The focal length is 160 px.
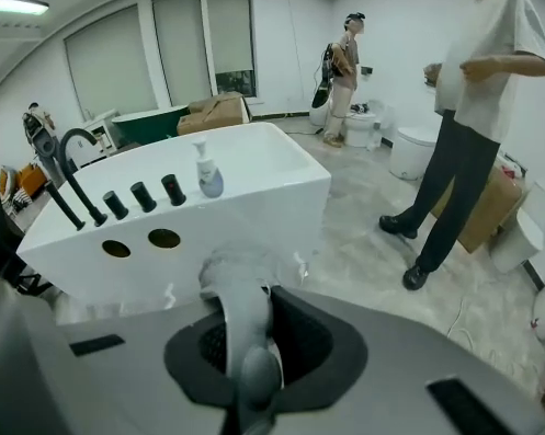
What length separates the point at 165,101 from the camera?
2.232 meters

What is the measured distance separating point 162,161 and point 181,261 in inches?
19.31

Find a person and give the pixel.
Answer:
(468,105)

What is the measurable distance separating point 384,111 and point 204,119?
2.219 m

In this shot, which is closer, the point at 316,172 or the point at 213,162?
the point at 213,162

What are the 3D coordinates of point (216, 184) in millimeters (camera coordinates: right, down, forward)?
(-152, -89, 430)

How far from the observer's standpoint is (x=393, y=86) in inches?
62.69

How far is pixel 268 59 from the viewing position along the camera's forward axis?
225.3 cm

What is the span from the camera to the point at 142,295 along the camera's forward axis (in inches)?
28.07

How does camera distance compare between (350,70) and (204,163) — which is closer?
(204,163)

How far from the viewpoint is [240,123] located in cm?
165.6

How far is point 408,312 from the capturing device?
2.208 ft

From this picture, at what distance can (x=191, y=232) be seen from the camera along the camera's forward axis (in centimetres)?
51.7

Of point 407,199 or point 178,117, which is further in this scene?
point 178,117

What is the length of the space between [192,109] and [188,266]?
2.384 m

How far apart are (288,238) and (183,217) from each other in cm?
42.0

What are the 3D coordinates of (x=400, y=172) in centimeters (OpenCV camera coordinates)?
(135.7, -45.6, 146.2)

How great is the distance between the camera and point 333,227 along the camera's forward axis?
1100mm
